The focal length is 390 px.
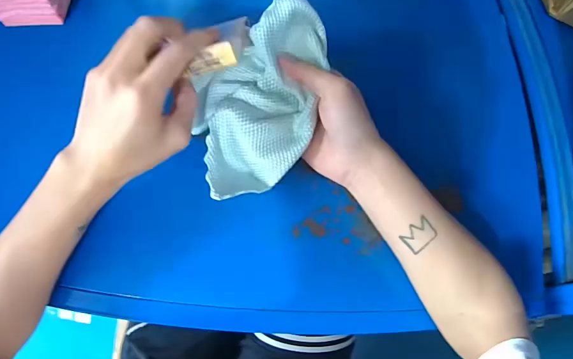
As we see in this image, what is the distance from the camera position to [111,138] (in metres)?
0.241

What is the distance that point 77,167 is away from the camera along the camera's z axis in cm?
25.1

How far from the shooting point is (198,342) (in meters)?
0.482

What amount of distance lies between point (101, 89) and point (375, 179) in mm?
222

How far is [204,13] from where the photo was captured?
40.9cm

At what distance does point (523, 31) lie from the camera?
1.551 ft

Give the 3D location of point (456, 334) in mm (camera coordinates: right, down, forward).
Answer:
(159, 138, 312)

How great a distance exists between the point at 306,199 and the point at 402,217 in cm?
8.7

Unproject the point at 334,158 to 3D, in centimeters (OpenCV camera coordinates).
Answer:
(4.1, -1.7, 32.9)

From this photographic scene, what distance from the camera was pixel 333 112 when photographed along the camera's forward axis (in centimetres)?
30.7

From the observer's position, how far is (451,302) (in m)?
0.306

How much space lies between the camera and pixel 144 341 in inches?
18.20

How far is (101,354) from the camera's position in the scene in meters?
1.021

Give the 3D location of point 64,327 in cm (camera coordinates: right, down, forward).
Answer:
(-73.5, 52.2, 111.6)
